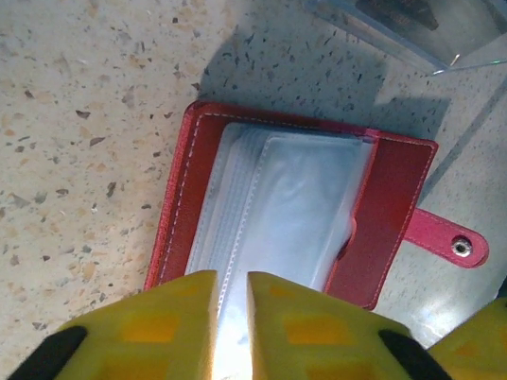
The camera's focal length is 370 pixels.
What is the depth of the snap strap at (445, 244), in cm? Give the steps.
Real span: about 2.2 cm
Endpoints: (440, 258), (455, 223)
Span in the image = sqrt((455 - 440)^2 + (258 - 223)^2) = 38 px
Depth = focal length * real span / span in the image = 370 * 2.2 / 38 = 21.4 cm
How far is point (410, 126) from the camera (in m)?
0.187
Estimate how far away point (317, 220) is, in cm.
13.9
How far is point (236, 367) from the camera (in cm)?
14.3
